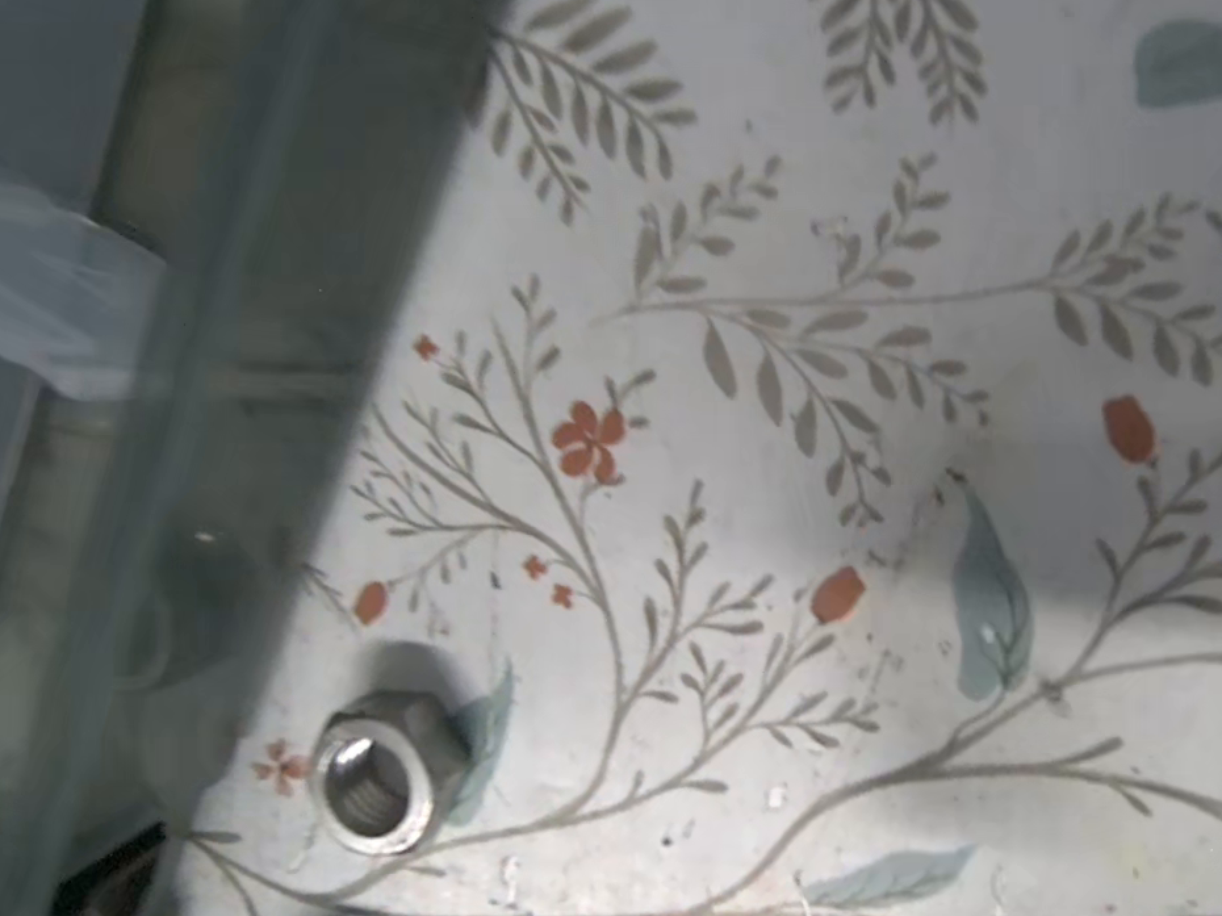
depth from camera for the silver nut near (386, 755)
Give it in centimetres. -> It's about 15.9 centimetres away.
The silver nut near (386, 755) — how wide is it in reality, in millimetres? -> Roughly 26 millimetres.
